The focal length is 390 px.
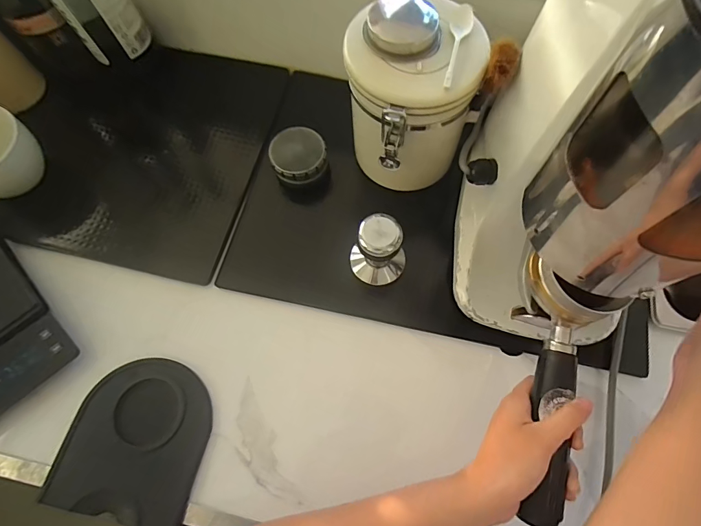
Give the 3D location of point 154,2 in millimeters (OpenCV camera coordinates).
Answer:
(-223, -298, 471)

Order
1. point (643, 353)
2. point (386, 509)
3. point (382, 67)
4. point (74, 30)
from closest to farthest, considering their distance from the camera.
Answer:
point (386, 509) < point (382, 67) < point (643, 353) < point (74, 30)

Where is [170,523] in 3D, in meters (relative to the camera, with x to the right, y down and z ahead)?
(-0.153, 0.223, 0.342)

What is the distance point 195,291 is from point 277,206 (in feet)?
0.43

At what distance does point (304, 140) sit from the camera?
436mm

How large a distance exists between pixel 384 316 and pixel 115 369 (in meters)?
0.29

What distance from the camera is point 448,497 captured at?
264 mm

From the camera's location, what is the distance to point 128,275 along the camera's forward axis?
430mm

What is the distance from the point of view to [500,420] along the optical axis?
29.1 centimetres

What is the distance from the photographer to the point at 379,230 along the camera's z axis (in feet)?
1.16

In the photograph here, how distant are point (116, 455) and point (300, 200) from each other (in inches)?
12.24

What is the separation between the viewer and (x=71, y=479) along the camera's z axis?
1.175ft

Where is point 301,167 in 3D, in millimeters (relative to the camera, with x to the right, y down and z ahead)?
(-51, -104, 431)

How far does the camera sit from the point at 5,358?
1.271 ft

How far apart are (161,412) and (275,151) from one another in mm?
285

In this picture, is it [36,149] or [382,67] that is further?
[36,149]

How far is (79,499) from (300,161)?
375 millimetres

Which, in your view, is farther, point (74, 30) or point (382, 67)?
point (74, 30)

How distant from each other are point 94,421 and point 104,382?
36 millimetres

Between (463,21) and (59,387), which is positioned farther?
(59,387)

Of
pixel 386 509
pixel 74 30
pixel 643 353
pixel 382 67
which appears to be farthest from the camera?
pixel 74 30

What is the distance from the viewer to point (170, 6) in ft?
1.56

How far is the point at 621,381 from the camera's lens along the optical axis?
0.37 meters
